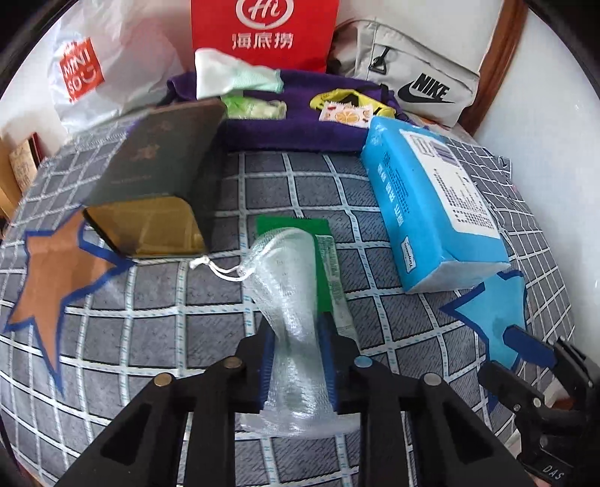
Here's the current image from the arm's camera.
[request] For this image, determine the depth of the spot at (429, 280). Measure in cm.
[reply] 13.1 cm
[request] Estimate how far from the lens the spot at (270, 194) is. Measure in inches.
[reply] 7.3 in
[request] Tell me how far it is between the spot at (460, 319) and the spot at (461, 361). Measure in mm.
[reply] 35 mm
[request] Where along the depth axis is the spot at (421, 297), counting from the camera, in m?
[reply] 0.157 m
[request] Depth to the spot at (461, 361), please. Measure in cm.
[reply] 13.2 cm
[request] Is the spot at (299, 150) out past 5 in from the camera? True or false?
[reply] True
